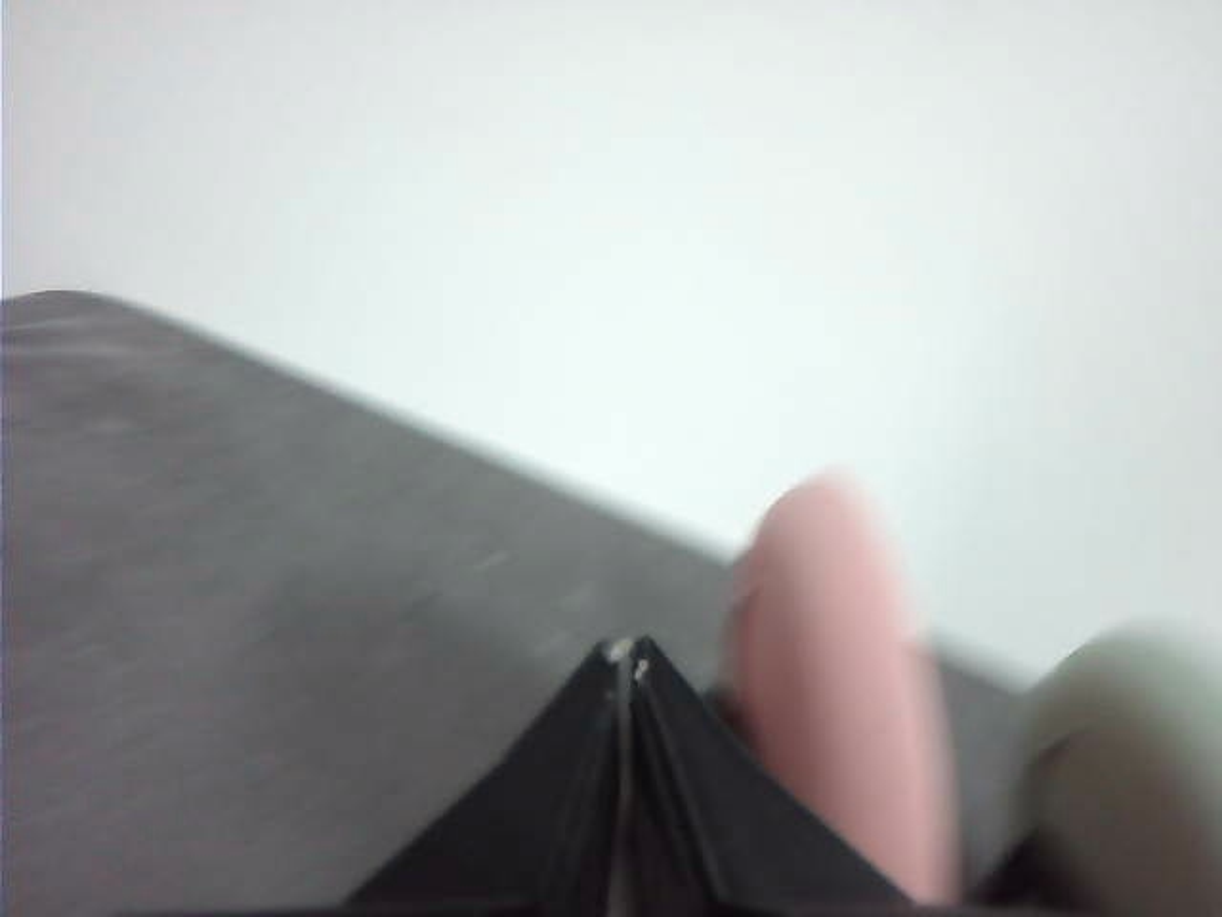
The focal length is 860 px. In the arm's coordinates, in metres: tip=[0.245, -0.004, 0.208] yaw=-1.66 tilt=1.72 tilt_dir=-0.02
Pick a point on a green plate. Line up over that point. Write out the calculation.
Green plate: at (1127, 767)
Going straight down, the gripper lands: below the picture
Error right in the picture ≈ 0.223 m
Error up in the picture ≈ 0.186 m
Picture right, in the arm's axes = (cos(yaw), sin(yaw)) = (cos(-1.66), sin(-1.66)) = (-0.089, -0.996)
Picture up, in the arm's axes = (-sin(yaw), cos(yaw)) = (0.996, -0.089)
Move = error right · picture right + error up · picture up = 0.223 · (-0.089, -0.996) + 0.186 · (0.996, -0.089) = (0.165, -0.239) m
New position = tip + move = (0.245, -0.004) + (0.165, -0.239) = (0.410, -0.243) m
Length of the move = √(0.165² + (-0.239)²) = 0.290 m
Lined up before the move (within 0.02 m)? 0.290 ≥ 0.02, so no
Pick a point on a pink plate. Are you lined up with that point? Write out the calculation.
Pink plate: at (829, 690)
Going straight down, the gripper lands: below the picture
Error right in the picture ≈ 0.077 m
Error up in the picture ≈ 0.115 m
Picture right, in the arm's axes = (cos(yaw), sin(yaw)) = (cos(-1.66), sin(-1.66)) = (-0.089, -0.996)
Picture up, in the arm's axes = (-sin(yaw), cos(yaw)) = (0.996, -0.089)
Move = error right · picture right + error up · picture up = 0.077 · (-0.089, -0.996) + 0.115 · (0.996, -0.089) = (0.108, -0.087) m
New position = tip + move = (0.245, -0.004) + (0.108, -0.087) = (0.353, -0.091) m
Length of the move = √(0.108² + (-0.087)²) = 0.139 m
Lined up (within 0.02 m)? 0.139 ≥ 0.02, so no
